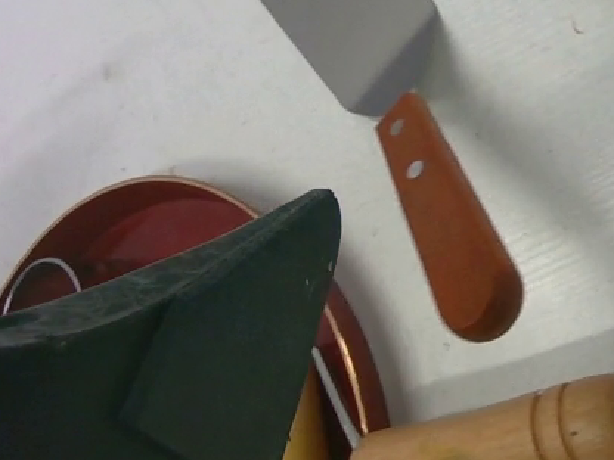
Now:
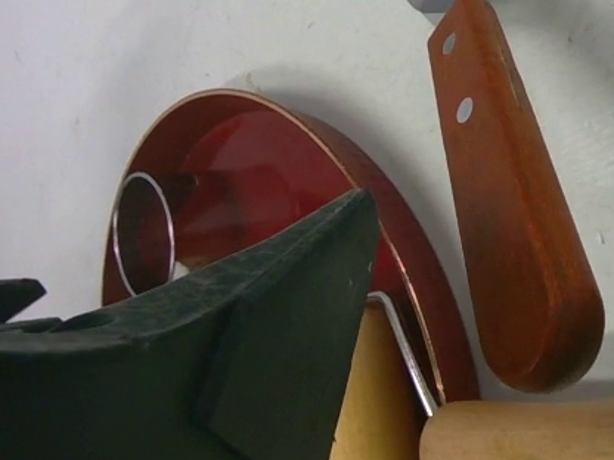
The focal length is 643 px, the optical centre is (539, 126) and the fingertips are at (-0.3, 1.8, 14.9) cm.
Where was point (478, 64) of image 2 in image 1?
[424, 139]
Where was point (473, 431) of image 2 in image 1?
[400, 442]
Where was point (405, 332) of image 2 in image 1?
[334, 380]
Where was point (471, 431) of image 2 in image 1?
[398, 443]
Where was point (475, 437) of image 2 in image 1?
[402, 446]
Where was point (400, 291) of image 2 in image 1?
[332, 347]
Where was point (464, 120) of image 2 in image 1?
[414, 176]
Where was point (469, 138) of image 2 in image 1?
[419, 188]
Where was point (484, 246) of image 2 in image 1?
[438, 250]
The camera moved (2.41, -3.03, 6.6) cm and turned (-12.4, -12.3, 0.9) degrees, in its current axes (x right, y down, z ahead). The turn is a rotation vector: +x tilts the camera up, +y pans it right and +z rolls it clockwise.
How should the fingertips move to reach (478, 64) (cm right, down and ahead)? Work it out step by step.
Same point in image 1: (424, 139)
Lens distortion: small
With the camera's turn undone = (424, 139) rotated by (12.4, 12.3, -0.9) degrees = (562, -1)
Shift in x = 562 − 478 = 84 px
Pixels from centre = 562 − 539 = 23 px
Depth = (focal length × move right − pixels from centre × move ahead) / shift = (643 × 2.41 − 23 × 6.6) / 84 = (1549.63 − 151.8) / 84 = 1397.83 / 84 = 16.6 cm
Right of the camera = (x − centre x) × depth / focal length = (478 − 539) × 16.6 / 643 = -1.6 cm
Down from the camera = (y − centre y) × depth / focal length = (64 − 126) × 16.6 / 643 = -1.6 cm
From the fingertips = (right, down, depth) − fingertips = (-1.6, -1.6, 16.6) − (-0.3, 1.8, 14.9) = (-1.3, -3.4, 1.7) cm
Between the fingers? no
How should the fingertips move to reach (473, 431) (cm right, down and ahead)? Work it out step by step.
Same point in image 1: (400, 442)
Lens distortion: small
With the camera's turn undone = (400, 442) rotated by (12.4, 12.3, -0.9) degrees = (549, 280)
Shift in y = 280 − 431 = -151 px
Pixels from centre = 280 − 126 = 154 px
Depth = (focal length × move down − pixels from centre × move ahead) / shift = (643 × (-3.03) − 154 × 6.6) / (-151) = (-1948.29 − 1016.4) / (-151) = -2964.69 / (-151) = 19.6 cm
Right of the camera = (x − centre x) × depth / focal length = (473 − 539) × 19.6 / 643 = -2.0 cm
Down from the camera = (y − centre y) × depth / focal length = (431 − 126) × 19.6 / 643 = 9.3 cm
From the fingertips = (right, down, depth) − fingertips = (-2.0, 9.3, 19.6) − (-0.3, 1.8, 14.9) = (-1.7, 7.5, 4.7) cm
Between the fingers? no
